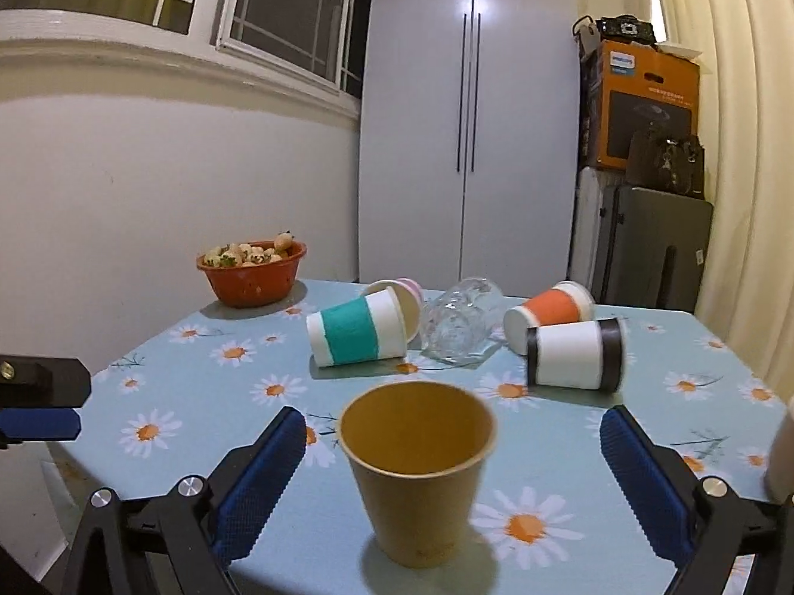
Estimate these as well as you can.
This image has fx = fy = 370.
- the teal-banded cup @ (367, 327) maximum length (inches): 3.7
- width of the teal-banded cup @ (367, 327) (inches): 2.3
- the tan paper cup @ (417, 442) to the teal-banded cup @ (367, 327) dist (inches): 6.8
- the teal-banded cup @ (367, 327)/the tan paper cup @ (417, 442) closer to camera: tan paper cup
